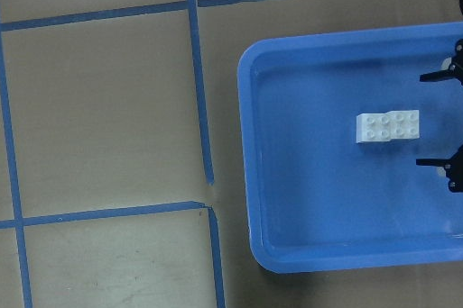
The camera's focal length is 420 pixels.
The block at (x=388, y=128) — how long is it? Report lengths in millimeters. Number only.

68

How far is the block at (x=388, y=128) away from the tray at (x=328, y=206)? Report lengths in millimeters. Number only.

110

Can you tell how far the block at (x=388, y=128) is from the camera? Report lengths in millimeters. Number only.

475

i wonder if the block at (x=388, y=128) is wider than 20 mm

yes

